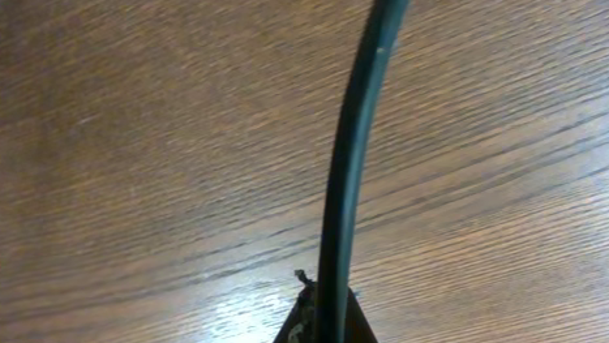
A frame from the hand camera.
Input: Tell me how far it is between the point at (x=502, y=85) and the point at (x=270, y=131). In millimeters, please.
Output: 86 millimetres
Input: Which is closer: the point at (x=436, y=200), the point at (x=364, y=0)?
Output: the point at (x=364, y=0)
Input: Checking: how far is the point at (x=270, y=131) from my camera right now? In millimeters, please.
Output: 162 millimetres
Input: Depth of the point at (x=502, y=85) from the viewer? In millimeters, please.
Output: 143 millimetres
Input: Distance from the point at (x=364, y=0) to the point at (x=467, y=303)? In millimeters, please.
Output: 129 millimetres
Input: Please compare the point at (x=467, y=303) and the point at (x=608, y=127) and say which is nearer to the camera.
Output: the point at (x=608, y=127)
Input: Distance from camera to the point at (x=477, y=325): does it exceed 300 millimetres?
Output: no
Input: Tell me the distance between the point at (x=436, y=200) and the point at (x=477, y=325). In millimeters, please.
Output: 63 millimetres
